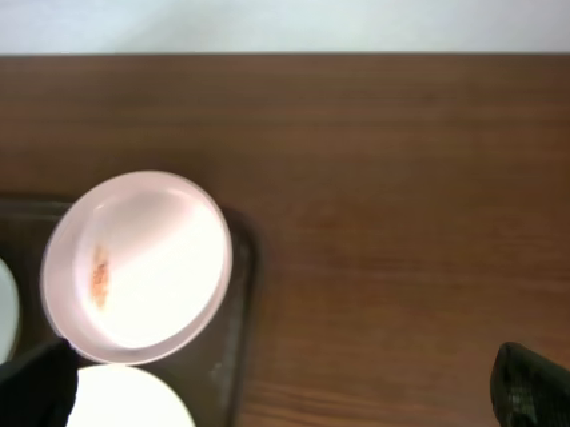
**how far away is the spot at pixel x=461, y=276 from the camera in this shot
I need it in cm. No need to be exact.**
About 41 centimetres.

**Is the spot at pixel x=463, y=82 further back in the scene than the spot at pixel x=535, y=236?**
Yes.

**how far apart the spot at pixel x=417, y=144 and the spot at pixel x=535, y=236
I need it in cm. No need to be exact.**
About 15 centimetres.

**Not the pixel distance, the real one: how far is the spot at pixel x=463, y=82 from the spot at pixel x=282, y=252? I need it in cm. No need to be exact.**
About 29 centimetres.

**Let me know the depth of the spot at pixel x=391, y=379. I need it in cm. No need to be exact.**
About 38 centimetres.

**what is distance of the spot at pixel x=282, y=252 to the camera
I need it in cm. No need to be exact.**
About 44 centimetres.

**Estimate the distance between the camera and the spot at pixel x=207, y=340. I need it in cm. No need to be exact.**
About 41 centimetres.

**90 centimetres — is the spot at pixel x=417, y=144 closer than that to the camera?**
Yes.

